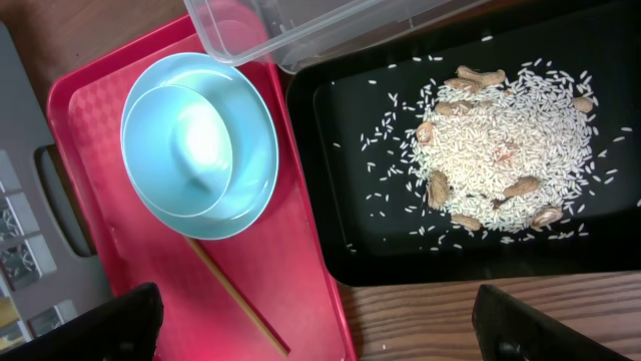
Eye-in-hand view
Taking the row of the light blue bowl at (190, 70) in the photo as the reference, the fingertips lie below it.
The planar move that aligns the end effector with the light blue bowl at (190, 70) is 12.4 cm to the left and 3.7 cm up.
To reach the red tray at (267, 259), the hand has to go left.
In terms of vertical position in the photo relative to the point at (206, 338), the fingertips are further up.
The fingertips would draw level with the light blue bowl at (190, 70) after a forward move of 25.6 cm.
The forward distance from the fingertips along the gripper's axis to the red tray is 20.7 cm.
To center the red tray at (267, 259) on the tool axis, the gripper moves 5.4 cm to the left and 14.9 cm down.
